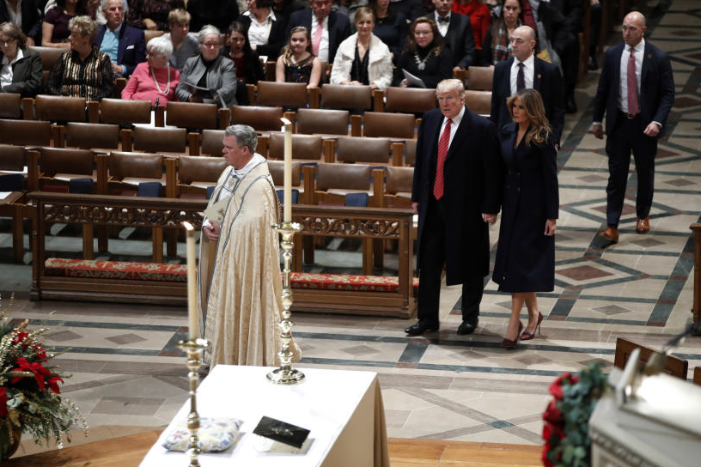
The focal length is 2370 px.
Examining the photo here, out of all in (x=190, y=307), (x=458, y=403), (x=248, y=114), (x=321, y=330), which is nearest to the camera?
(x=190, y=307)

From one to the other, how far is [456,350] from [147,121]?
5.11 m

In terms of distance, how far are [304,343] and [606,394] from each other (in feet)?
30.6

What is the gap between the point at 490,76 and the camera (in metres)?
19.8

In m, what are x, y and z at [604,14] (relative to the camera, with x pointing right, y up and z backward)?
(2.86, 2.47, -26.66)

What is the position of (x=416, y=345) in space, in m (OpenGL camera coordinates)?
(0.40, -0.69, -14.58)

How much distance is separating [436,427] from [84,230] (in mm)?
5316

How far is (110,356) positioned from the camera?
1430cm

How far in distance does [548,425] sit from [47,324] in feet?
32.3

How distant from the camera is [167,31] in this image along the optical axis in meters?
22.5

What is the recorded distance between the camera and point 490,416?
12508 mm

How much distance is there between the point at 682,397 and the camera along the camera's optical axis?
5259 millimetres

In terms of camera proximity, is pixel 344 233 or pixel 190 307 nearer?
pixel 190 307

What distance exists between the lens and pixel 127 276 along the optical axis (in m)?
16.2

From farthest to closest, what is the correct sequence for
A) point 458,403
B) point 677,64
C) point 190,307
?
point 677,64
point 458,403
point 190,307

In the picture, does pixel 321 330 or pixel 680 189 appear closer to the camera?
pixel 321 330

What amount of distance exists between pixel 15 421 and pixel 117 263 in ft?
20.4

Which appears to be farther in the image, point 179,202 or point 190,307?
point 179,202

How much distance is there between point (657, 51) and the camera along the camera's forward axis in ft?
57.9

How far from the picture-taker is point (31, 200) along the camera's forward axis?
16639mm

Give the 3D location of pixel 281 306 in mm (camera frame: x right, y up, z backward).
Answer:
(-368, -386, -12598)

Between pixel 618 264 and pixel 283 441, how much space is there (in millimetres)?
9561

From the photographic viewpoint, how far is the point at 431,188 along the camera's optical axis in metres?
14.5
